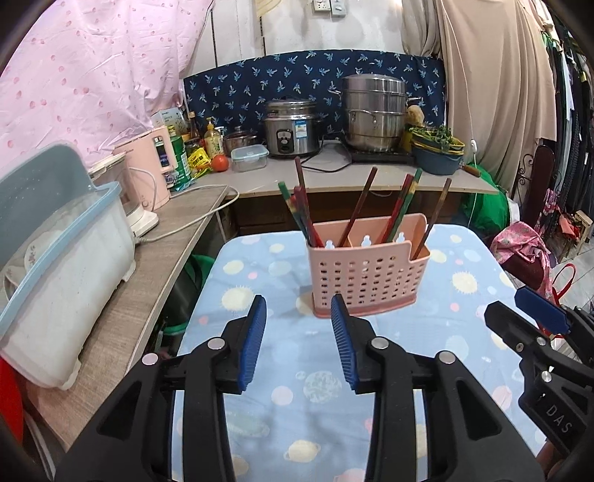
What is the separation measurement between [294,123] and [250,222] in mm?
445

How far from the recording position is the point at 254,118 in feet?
3.636

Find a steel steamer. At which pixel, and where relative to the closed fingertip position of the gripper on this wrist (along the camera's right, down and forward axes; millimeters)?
[373,113], offset (287, -513, 601)

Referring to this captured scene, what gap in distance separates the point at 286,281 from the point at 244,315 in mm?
107

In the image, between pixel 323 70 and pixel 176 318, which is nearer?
pixel 176 318

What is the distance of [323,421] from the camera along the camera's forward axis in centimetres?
22.3

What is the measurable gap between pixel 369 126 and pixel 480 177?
0.576m

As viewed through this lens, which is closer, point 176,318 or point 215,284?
point 215,284

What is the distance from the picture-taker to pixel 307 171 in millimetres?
815

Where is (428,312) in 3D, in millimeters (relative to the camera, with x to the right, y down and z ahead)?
(226, 124, 333)

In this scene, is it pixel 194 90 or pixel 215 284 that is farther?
pixel 194 90

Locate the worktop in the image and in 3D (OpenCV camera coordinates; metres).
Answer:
(319, 415), at (0.029, 0.228, 0.231)

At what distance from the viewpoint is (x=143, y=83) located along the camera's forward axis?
64.7cm

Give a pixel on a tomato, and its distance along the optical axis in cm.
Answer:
[220, 162], 88.8 cm

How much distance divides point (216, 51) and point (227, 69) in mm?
203

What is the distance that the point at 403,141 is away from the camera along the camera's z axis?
0.848 meters

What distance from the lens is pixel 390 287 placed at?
12.70 inches

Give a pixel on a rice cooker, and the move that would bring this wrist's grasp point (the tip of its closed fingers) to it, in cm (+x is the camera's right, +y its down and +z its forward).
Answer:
(291, 128), offset (-2.3, -49.3, 72.6)

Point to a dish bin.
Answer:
[63,267]

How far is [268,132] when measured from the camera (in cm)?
89.9

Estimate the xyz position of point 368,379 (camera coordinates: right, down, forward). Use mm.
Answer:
(23, 45, 62)

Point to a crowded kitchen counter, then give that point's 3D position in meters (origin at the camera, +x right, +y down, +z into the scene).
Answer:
(290, 174), at (-0.027, -0.237, 0.803)

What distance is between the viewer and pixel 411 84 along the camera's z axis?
0.901m
